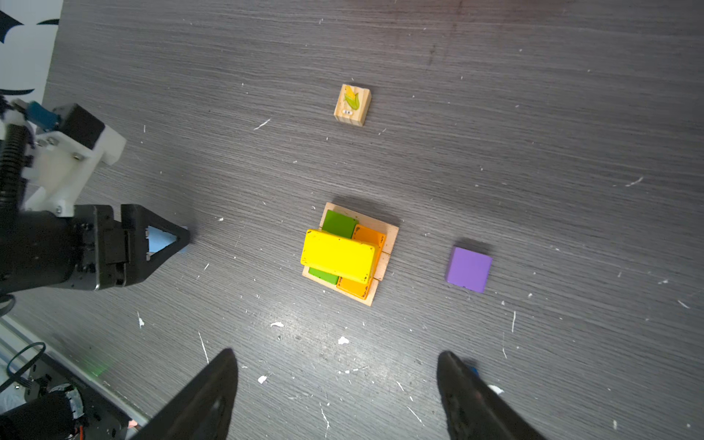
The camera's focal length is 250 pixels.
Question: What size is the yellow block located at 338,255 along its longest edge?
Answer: roughly 2.3 inches

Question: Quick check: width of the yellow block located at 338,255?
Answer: roughly 1.1 inches

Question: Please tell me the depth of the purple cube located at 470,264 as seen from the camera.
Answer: roughly 8.2 inches

